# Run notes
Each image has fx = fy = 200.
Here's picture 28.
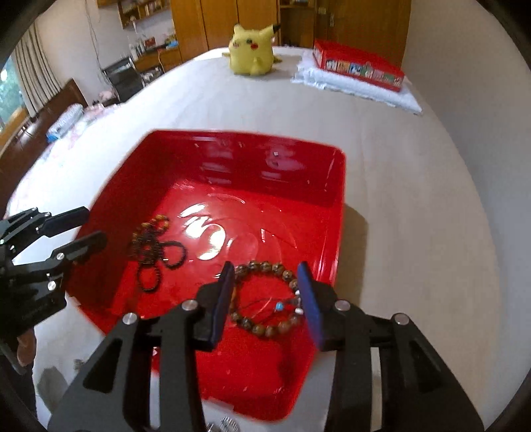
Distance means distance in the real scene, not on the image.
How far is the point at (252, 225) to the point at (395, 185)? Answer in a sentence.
Going straight from the point at (252, 225) to the point at (395, 185) covers 8 inches.

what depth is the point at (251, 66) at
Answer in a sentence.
Along the camera's viewing axis, the point at (251, 66) is 17 inches out.

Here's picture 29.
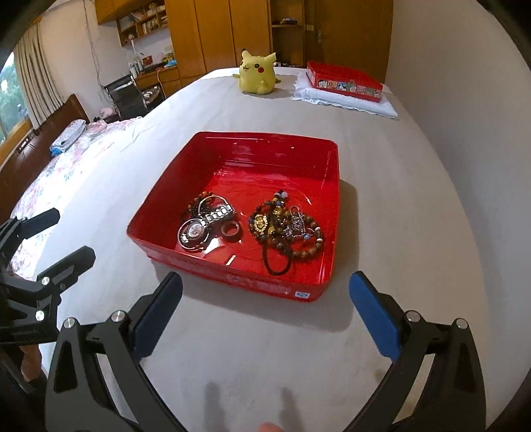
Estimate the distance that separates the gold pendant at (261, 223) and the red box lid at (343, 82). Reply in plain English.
Straight-line distance, the gold pendant at (261, 223) to the red box lid at (343, 82): 22 inches.

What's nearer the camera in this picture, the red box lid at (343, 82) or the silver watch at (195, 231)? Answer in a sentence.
Comparing how far the red box lid at (343, 82) and the silver watch at (195, 231) are from the camera, the nearer is the silver watch.

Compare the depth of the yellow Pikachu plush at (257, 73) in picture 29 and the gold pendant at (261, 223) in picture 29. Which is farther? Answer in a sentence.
Out of the yellow Pikachu plush at (257, 73) in picture 29 and the gold pendant at (261, 223) in picture 29, the one further from the camera is the yellow Pikachu plush.

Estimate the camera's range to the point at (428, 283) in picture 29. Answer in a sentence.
The estimated depth of the point at (428, 283) in picture 29 from the camera is 8 inches.

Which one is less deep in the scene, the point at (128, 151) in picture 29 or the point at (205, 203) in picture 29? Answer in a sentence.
Comparing the point at (128, 151) in picture 29 and the point at (205, 203) in picture 29, the smaller distance from the camera belongs to the point at (205, 203) in picture 29.

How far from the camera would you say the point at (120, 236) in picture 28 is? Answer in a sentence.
The depth of the point at (120, 236) in picture 28 is 8 inches.

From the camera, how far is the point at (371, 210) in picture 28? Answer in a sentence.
The point at (371, 210) in picture 28 sits 9 inches from the camera.

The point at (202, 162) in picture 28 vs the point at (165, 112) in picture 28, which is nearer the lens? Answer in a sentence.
In the depth comparison of the point at (202, 162) in picture 28 and the point at (165, 112) in picture 28, the closer one is the point at (202, 162) in picture 28.

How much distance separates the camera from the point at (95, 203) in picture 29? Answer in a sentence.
The depth of the point at (95, 203) in picture 29 is 14 inches.

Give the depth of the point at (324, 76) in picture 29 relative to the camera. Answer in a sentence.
Looking through the camera, the point at (324, 76) in picture 29 is about 20 inches away.

